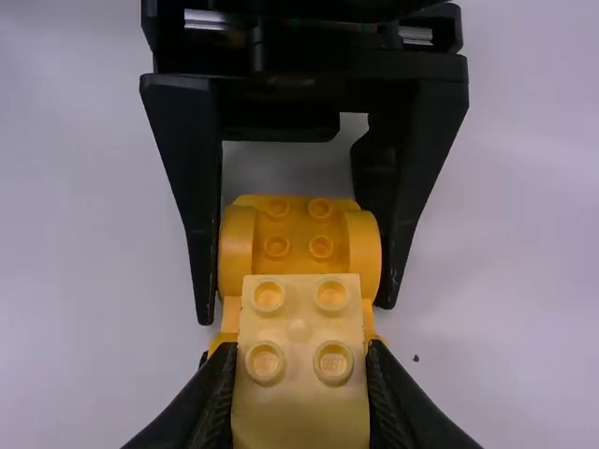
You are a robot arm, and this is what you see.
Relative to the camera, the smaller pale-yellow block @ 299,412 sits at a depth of 8.3 centimeters.
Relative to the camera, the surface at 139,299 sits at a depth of 14.4 centimeters.
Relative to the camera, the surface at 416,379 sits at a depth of 13.4 centimeters.
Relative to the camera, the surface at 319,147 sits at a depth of 18.3 centimeters.
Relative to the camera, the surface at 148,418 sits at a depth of 12.5 centimeters.
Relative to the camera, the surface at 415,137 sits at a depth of 11.6 centimeters.
